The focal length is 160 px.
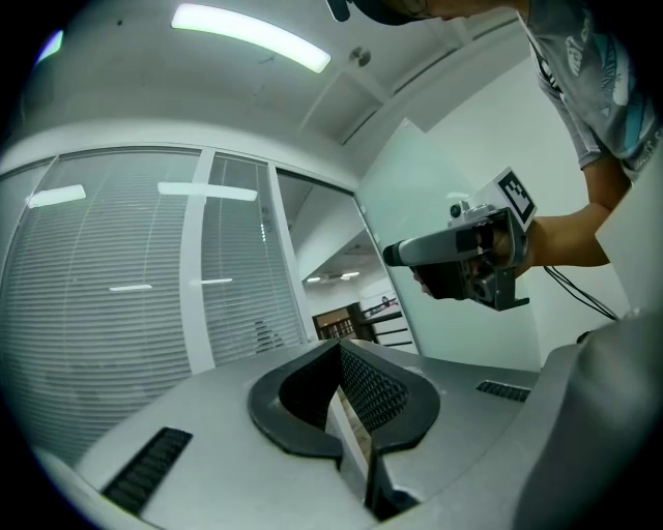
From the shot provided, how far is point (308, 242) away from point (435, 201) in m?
2.703

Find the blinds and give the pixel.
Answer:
[93, 311]

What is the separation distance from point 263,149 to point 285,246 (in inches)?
39.74

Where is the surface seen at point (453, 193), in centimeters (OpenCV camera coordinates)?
(88.8, -52.1, 93.6)

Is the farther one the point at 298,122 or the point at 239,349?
the point at 298,122

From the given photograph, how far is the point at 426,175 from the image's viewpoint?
1072mm

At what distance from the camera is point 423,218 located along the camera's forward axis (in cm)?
118.8

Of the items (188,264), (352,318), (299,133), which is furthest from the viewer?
(352,318)

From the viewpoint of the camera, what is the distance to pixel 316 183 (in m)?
1.504

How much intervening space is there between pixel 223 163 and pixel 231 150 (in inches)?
6.91

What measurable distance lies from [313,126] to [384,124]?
1.186 m

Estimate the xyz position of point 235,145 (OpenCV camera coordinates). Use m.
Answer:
(-0.789, -0.954, 0.964)

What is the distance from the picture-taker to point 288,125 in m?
1.654

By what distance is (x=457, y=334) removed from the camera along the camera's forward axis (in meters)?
1.047

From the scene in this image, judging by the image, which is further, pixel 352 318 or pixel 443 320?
pixel 352 318

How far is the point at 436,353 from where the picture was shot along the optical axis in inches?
47.22

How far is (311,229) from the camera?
10.666ft

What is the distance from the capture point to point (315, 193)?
9.967ft
